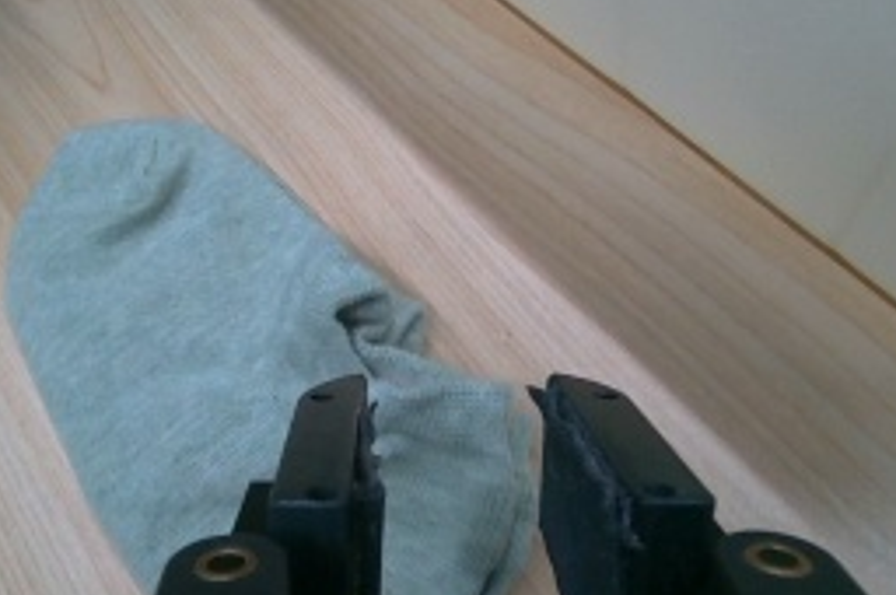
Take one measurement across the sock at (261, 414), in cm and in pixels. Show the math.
True size ≈ 8.2 cm
Edge pixels: (130, 565), (381, 277)
Size in the image = √((381 - 130)² + (565 - 277)²) = 382 px
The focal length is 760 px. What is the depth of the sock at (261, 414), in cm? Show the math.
Distance = focal length × true size / size in the image = 760 × 8.2 / 382 = 16.3 cm
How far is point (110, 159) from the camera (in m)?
0.189
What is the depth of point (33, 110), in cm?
22.1
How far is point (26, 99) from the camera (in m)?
0.223
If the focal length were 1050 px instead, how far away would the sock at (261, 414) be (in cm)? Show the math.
Distance = focal length × true size / size in the image = 1050 × 8.2 / 382 = 22.5 cm
